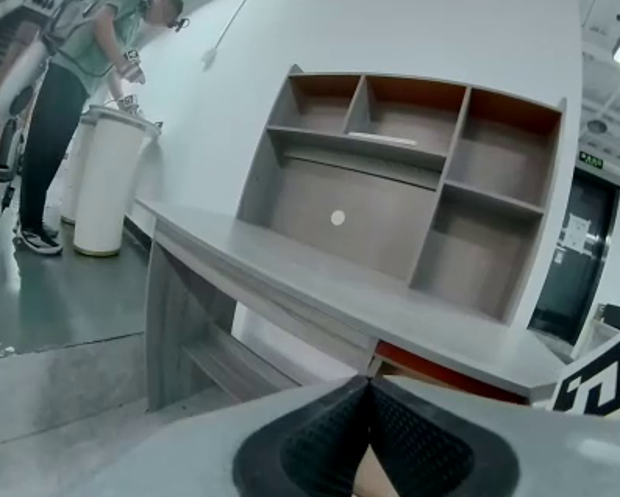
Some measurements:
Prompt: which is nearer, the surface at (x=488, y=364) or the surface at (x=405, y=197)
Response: The surface at (x=488, y=364).

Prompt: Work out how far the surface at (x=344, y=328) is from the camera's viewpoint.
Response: 11.8 inches.

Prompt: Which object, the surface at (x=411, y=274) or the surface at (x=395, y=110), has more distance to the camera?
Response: The surface at (x=395, y=110).

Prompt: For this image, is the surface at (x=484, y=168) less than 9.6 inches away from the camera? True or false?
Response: False.

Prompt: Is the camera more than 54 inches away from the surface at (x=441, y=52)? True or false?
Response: False.

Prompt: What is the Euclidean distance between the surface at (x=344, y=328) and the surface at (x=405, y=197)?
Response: 19.3 inches.

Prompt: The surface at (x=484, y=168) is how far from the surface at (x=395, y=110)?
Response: 13.4 inches.

